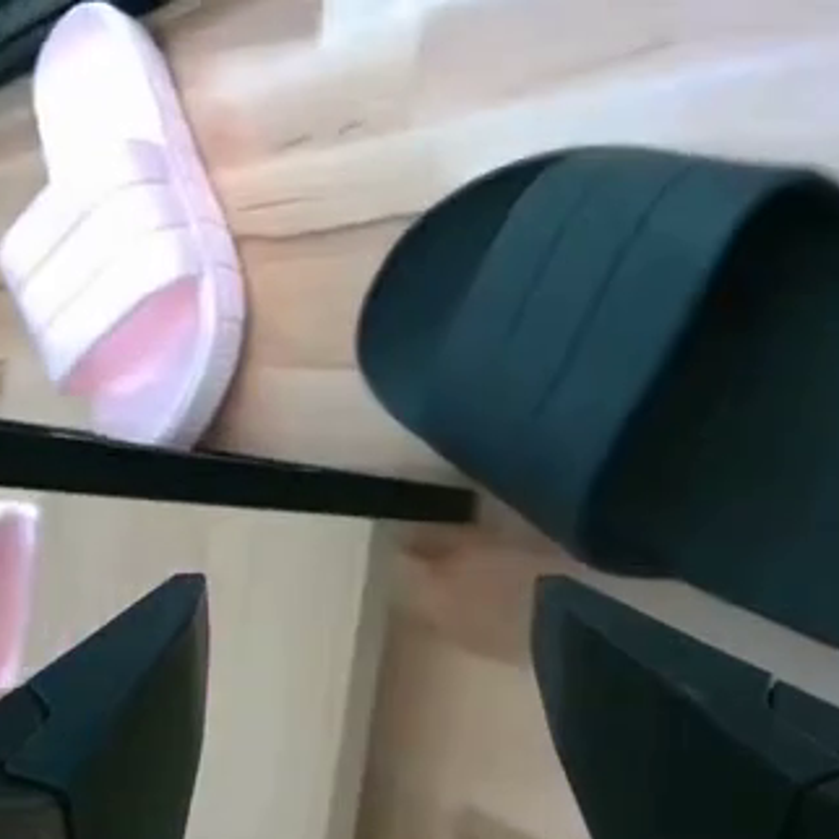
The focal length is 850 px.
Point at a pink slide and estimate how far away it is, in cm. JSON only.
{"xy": [115, 251], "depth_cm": 34.0}
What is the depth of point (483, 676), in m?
0.26
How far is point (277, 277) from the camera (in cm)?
34.5
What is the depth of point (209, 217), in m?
0.36
